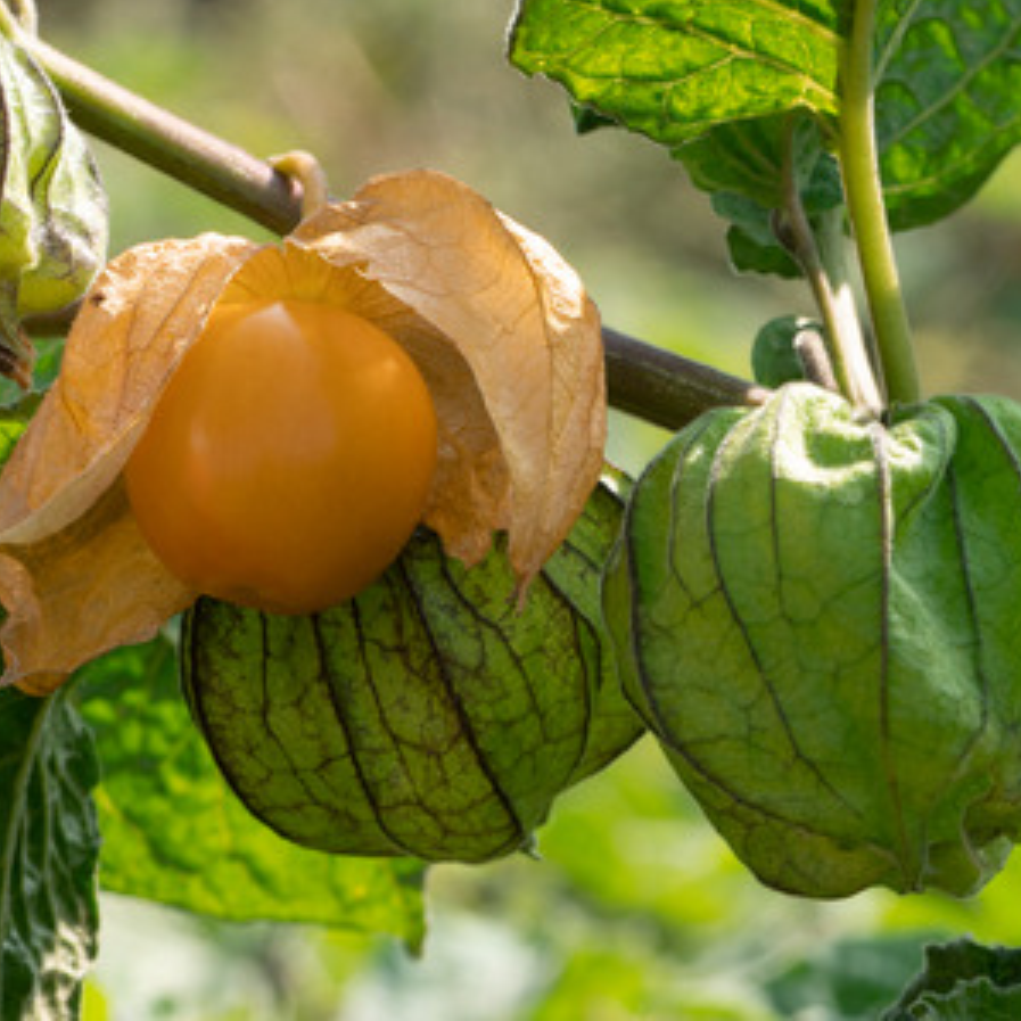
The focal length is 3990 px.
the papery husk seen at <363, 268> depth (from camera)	25.5 centimetres.
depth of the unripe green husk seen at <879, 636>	24.0 centimetres.
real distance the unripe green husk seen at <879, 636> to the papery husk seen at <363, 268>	4.1 centimetres.
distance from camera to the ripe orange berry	24.9 centimetres.
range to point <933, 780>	23.9 centimetres.
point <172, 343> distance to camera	25.3 centimetres.
